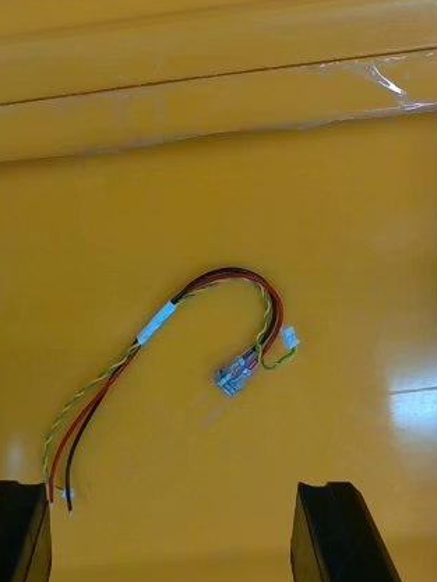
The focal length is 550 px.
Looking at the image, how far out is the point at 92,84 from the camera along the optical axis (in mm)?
140

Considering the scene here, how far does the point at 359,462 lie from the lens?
284 millimetres

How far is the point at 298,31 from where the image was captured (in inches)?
5.45

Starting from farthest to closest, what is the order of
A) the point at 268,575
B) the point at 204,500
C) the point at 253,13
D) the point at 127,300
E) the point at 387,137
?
1. the point at 268,575
2. the point at 204,500
3. the point at 127,300
4. the point at 387,137
5. the point at 253,13

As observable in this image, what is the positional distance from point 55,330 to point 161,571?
0.495 ft

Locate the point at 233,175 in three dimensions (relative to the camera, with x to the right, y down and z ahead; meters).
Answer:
(0.006, -0.047, 0.219)

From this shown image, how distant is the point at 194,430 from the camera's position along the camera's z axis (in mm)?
269

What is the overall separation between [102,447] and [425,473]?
0.159 m

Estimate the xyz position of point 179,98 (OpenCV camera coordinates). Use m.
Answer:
(-0.010, -0.052, 0.143)

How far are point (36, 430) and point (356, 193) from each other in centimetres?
18.2

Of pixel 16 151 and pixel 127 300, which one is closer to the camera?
pixel 16 151

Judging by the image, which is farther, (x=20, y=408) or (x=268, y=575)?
(x=268, y=575)

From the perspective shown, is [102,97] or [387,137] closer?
[102,97]

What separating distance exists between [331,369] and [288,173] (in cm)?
9.4

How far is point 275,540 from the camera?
0.989 feet

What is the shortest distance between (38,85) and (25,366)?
14.7cm

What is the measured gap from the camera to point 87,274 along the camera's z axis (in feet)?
0.761

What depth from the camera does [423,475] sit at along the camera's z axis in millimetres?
290

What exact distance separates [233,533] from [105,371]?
0.114m

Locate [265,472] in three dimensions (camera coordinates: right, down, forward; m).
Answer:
(0.023, 0.088, 0.283)

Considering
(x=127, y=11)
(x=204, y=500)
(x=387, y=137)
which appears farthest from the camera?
(x=204, y=500)

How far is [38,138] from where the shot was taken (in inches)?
5.72

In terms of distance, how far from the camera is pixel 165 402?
26.2 cm
